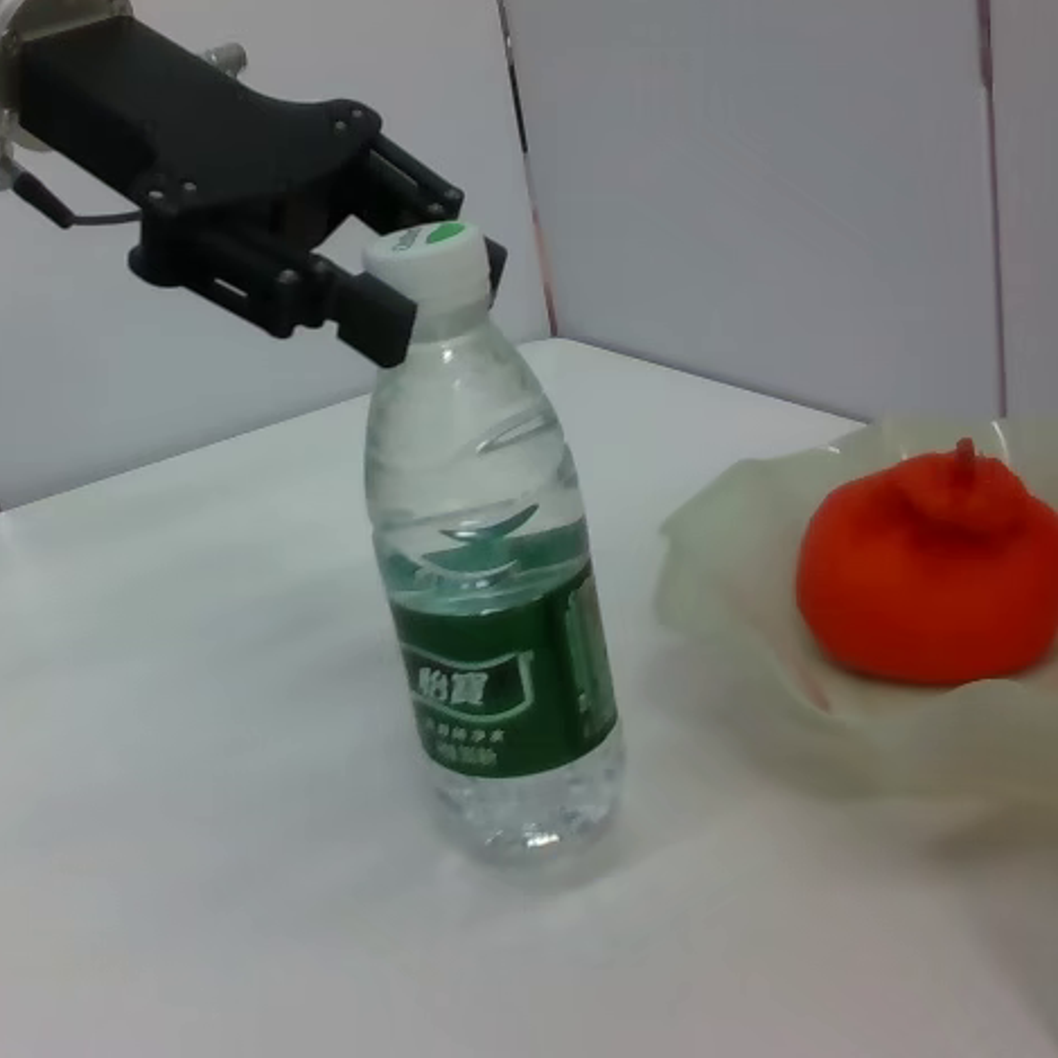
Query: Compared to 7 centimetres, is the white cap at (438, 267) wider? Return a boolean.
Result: false
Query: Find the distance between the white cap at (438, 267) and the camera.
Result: 37.0 centimetres
